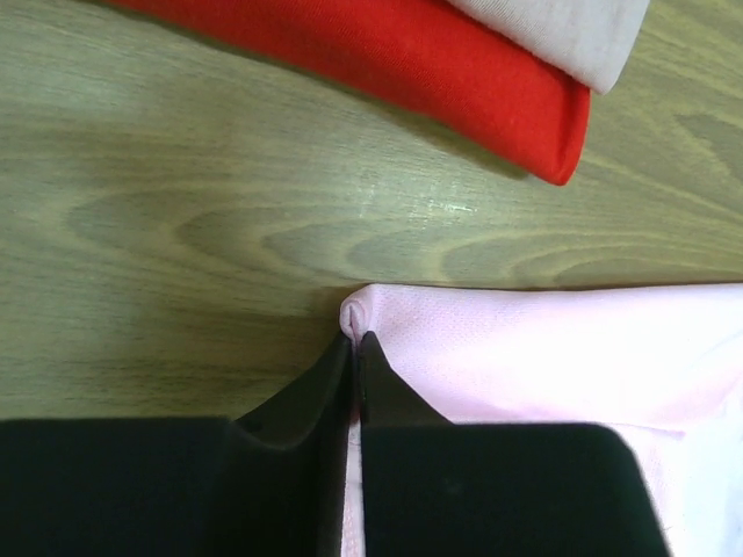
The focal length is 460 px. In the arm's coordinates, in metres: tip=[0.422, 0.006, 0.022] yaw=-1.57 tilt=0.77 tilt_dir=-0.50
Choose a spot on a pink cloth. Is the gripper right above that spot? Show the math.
Pink cloth: at (643, 362)
Spot straight below the gripper: (349, 336)
Error right in the picture ≈ 0.141 m
Error up in the picture ≈ -0.031 m
Picture right, in the arm's axes = (cos(yaw), sin(yaw)) = (cos(-1.57), sin(-1.57)) = (0.001, -1.000)
Picture up, in the arm's axes = (-sin(yaw), cos(yaw)) = (1.000, 0.001)
Move = error right × picture right + error up × picture up = 0.141 × (0.001, -1.000) + (-0.031) × (1.000, 0.001) = (-0.031, -0.141) m
Target = tip + move = (0.422, 0.006) + (-0.031, -0.141) = (0.391, -0.135) m
Length of the move = √((-0.031)² + (-0.141)²) = 0.144 m
Lined up (within 0.02 m)? 0.144 ≥ 0.02, so no
